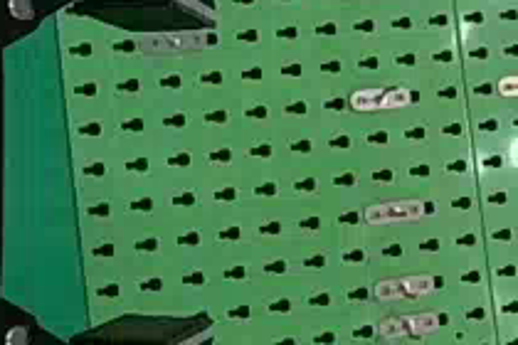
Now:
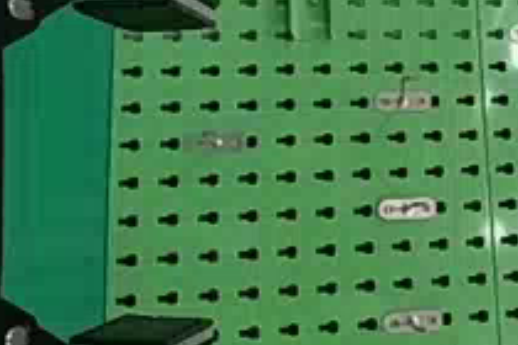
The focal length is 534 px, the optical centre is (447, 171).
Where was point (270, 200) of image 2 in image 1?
[237, 99]
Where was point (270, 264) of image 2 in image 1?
[243, 163]
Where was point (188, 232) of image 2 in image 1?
[154, 136]
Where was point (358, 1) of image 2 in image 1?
out of view
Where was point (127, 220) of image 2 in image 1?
[88, 128]
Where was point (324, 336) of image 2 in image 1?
[305, 231]
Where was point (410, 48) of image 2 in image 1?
out of view
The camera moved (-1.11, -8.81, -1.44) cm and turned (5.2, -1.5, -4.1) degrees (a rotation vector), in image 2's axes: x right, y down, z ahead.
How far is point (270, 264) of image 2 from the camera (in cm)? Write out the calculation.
In image 1: (243, 163)
Lens distortion: small
Corrected for the turn = (243, 163) rotated by (-5.2, 1.5, 4.1) degrees = (258, 197)
Disparity in y = 197 - 264 = -67 px
Pixels from centre = 197 - 171 = 26 px
Depth = (focal length · move down - pixels from centre · move ahead) / disparity = (534 · (-8.81) - 26 · (-1.44)) / (-67) = (-4704.54 - (-37.44)) / (-67) = -4667.1 / (-67) = 69.7 cm
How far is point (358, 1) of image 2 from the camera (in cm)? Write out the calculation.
In image 1: out of view, so can't triangulate
Depth ≈ 76.4 cm
